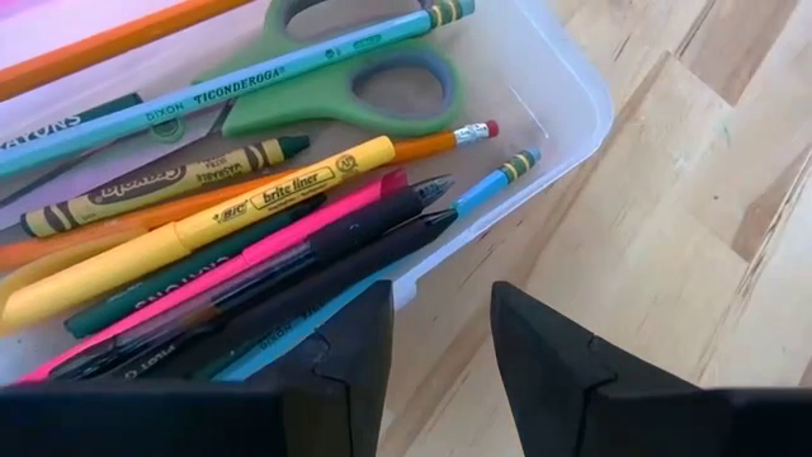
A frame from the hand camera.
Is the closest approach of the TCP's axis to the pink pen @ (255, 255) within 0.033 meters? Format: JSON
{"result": false}
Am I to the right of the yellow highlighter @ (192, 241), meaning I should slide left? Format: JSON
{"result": true}
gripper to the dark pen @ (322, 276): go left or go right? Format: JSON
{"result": "left"}
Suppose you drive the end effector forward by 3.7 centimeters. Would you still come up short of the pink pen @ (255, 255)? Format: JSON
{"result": false}
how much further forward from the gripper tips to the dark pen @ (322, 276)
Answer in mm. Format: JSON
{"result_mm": 16}
